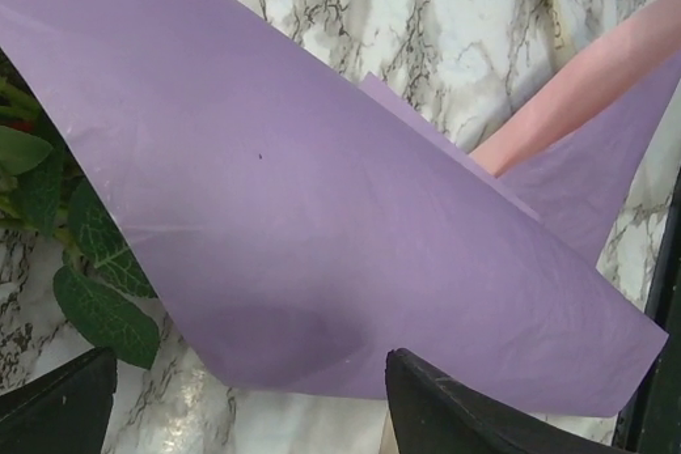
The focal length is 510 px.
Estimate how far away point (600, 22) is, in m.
0.346
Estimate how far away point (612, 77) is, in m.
0.278
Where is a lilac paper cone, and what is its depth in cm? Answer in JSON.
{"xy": [346, 264], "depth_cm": 14.3}
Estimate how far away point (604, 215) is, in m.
0.313
